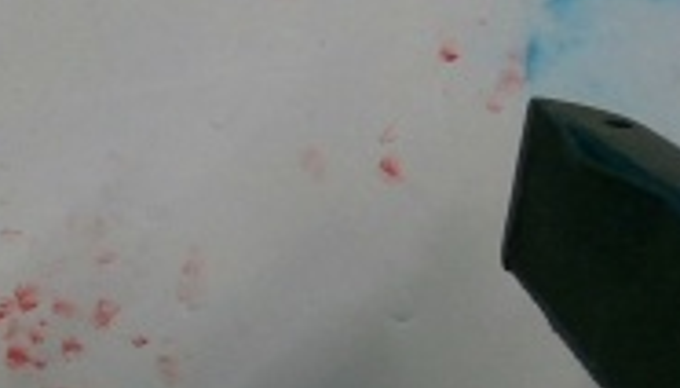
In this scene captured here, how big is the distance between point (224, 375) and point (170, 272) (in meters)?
0.023

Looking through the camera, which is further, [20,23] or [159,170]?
[20,23]

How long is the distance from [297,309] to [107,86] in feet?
0.225

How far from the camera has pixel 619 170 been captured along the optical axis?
91 mm

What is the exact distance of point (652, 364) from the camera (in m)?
0.088

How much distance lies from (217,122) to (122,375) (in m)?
0.055

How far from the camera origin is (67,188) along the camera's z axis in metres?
0.155

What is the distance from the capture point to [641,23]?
0.546ft

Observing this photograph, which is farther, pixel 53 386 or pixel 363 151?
pixel 363 151

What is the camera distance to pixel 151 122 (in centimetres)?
16.2

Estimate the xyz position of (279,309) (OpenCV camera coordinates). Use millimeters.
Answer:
(-11, 20, 139)

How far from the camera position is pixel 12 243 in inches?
5.87

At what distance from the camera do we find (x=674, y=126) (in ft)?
0.504

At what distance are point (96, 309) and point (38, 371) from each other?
15 mm

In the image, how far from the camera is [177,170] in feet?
0.510

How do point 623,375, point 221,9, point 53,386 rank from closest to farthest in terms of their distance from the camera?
point 623,375
point 53,386
point 221,9

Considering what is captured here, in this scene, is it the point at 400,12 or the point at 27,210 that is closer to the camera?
the point at 27,210

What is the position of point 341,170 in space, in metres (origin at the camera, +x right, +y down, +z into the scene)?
(0.000, -0.004, 0.153)

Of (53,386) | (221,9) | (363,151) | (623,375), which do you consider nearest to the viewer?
(623,375)

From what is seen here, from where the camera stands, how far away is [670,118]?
0.507 feet

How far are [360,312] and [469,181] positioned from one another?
0.032m

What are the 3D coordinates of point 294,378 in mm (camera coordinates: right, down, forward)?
(-8, 31, 132)
